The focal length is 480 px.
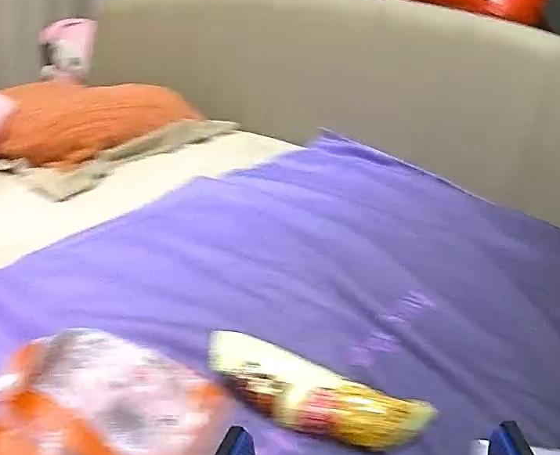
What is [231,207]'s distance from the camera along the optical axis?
2.104 feet

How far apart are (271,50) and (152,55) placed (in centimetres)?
39.0

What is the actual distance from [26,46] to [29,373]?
2.065 meters

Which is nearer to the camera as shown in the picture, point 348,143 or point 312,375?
point 312,375

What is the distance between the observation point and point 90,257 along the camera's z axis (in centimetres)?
50.0

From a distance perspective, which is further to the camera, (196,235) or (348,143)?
(348,143)

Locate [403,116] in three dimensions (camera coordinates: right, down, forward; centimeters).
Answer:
(22.7, -21.7, 88.0)

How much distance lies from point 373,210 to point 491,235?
17.2 cm

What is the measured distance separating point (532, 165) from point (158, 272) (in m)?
0.646

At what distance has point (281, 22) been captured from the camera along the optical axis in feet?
3.236

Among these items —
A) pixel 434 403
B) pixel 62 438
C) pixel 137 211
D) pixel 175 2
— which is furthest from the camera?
pixel 175 2

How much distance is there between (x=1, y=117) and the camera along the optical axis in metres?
0.780

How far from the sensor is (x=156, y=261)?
1.640 feet

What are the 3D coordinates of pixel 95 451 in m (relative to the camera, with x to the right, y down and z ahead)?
(-0.105, 0.114, 0.226)

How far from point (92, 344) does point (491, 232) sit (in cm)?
55.7

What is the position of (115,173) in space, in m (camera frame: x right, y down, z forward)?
(-0.272, -0.096, 0.760)

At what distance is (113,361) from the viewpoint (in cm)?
27.1

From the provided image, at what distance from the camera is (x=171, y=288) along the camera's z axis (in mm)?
451

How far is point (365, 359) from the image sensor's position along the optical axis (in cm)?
37.2

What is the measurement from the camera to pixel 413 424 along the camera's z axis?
285 mm

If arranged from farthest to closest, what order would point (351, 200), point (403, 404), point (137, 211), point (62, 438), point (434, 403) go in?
point (351, 200), point (137, 211), point (434, 403), point (403, 404), point (62, 438)

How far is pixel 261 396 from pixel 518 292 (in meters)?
0.330

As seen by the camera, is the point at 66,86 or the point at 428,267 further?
the point at 66,86
